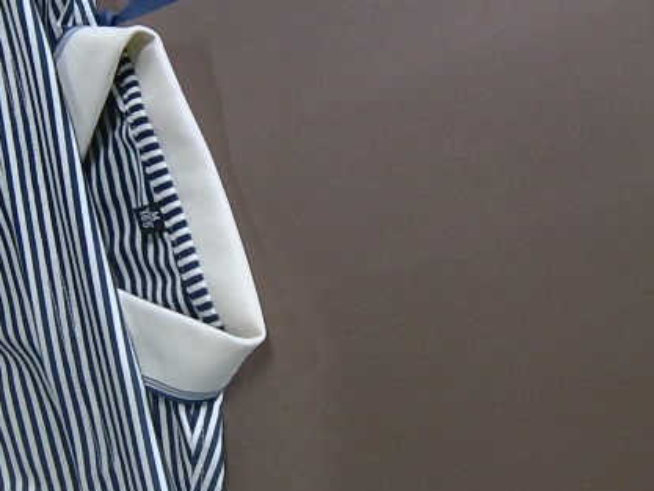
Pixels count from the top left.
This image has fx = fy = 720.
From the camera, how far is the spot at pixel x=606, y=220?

308 mm.

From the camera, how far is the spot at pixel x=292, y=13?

339 mm.

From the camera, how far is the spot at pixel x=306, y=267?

337 mm.

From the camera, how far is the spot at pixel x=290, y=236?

339 mm.

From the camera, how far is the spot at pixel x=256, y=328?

330 mm.

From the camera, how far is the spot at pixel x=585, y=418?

310 mm.

